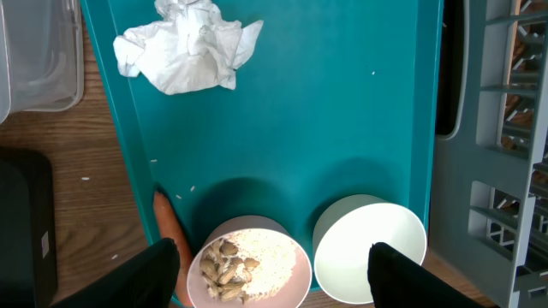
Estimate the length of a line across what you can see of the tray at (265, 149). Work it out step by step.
True size ≈ 30.5 cm
Opposite edges: (116, 129), (433, 129)
Size in the image = 433 − 116 = 317 px
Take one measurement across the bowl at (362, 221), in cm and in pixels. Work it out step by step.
True size ≈ 11.5 cm
Opposite edges: (317, 280), (408, 209)
Size in the image = √((408 − 317)² + (280 − 209)²) = 115 px
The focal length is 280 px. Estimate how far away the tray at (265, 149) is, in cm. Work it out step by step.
Distance = focal length × true size ÷ size in the image = 280 × 30.5 ÷ 317 = 26.9 cm
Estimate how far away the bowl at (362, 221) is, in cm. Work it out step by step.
Distance = focal length × true size ÷ size in the image = 280 × 11.5 ÷ 115 = 28.0 cm
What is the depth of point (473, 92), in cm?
24.5
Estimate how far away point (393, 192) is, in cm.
31.3
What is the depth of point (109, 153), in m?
0.260
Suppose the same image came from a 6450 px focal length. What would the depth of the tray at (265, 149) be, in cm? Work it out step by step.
Distance = focal length × true size ÷ size in the image = 6450 × 30.5 ÷ 317 = 620.6 cm
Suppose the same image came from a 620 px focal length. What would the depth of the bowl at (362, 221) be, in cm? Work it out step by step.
Distance = focal length × true size ÷ size in the image = 620 × 11.5 ÷ 115 = 62.0 cm
